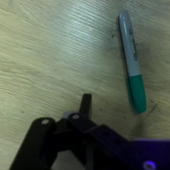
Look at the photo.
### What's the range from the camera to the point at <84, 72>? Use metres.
0.247 metres.

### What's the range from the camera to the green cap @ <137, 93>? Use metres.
0.229 metres.

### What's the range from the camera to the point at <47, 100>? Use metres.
0.250 metres.

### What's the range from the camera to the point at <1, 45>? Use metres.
0.248 metres.

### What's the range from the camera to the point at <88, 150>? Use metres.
0.099 metres.

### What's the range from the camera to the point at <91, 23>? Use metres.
0.242 metres.

